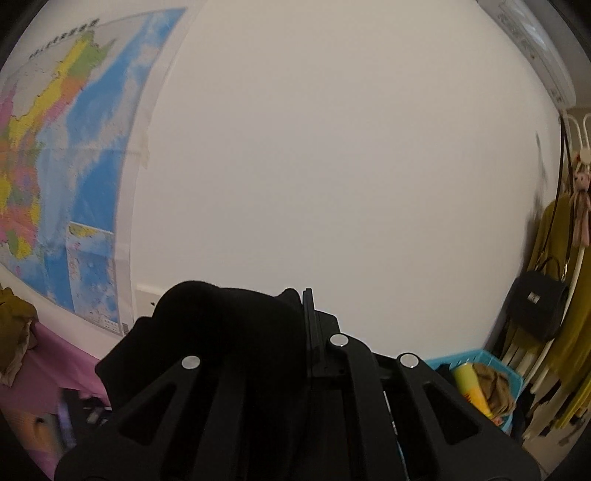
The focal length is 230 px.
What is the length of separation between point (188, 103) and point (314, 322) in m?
0.335

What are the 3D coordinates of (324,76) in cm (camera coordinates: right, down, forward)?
(4.1, -25.3, 28.6)

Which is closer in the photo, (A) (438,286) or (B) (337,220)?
(B) (337,220)

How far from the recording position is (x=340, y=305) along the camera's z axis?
0.363 metres

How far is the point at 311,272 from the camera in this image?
34.4 centimetres

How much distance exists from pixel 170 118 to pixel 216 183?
0.428 ft

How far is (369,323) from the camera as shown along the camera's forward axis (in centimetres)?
38.1

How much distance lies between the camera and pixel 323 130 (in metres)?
0.307

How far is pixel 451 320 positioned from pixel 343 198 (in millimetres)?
401

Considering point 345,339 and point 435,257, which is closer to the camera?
point 345,339

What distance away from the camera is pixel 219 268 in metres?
0.320

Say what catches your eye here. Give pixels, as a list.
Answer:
- wall map [66, 147]

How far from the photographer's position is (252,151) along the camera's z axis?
298mm

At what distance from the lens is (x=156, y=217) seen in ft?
0.955

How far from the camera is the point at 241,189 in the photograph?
1.004ft

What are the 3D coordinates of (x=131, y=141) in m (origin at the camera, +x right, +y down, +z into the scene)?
(-0.257, -0.152, 0.259)

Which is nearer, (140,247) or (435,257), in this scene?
(140,247)

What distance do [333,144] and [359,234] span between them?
14.2 centimetres
